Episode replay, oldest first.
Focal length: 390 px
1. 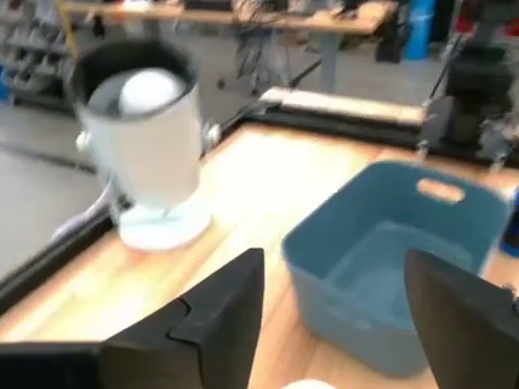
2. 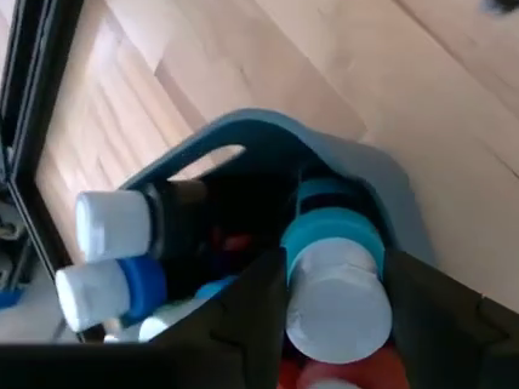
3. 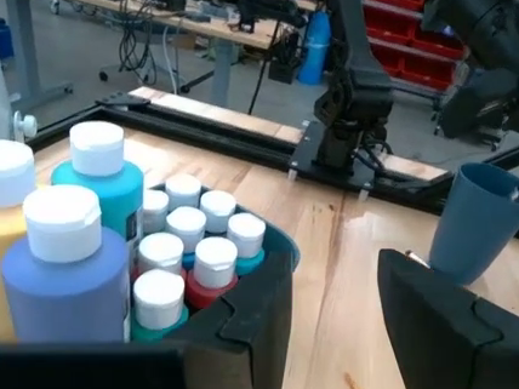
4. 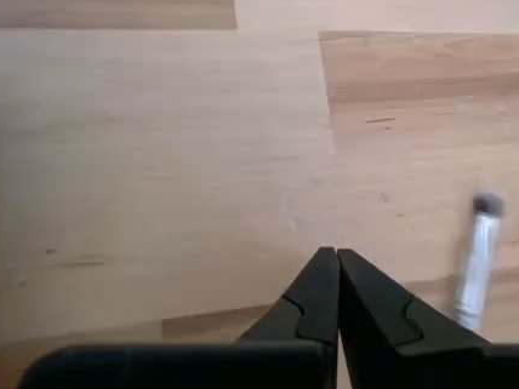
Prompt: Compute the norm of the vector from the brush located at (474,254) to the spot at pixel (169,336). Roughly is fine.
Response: 0.11 m.

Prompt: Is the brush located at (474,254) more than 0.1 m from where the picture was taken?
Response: Yes.

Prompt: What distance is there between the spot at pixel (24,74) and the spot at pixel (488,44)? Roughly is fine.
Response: 0.17 m.

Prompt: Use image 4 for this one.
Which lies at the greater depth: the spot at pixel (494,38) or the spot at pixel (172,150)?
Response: The spot at pixel (494,38).

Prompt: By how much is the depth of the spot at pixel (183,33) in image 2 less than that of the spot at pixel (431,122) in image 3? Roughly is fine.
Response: 3.60 m.

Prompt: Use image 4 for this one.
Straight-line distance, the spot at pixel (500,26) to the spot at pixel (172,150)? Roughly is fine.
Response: 0.14 m.

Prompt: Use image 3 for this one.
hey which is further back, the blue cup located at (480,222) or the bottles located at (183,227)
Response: The blue cup.

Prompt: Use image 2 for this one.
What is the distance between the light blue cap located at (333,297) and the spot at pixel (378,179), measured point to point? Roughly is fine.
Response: 0.05 m.

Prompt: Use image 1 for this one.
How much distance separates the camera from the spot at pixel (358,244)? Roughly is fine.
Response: 0.42 m.

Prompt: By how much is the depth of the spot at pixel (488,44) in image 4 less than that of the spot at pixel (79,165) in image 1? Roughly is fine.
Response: 2.28 m.

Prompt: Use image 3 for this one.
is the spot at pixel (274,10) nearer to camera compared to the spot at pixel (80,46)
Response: Yes.

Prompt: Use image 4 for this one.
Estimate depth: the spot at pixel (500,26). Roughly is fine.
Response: 0.15 m.

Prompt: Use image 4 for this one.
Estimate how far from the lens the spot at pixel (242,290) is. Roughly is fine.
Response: 0.12 m.

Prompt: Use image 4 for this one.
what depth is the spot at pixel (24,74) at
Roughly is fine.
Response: 0.12 m.

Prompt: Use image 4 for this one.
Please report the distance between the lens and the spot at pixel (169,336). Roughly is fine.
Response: 0.12 m.

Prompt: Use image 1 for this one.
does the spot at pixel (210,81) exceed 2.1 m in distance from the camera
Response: Yes.

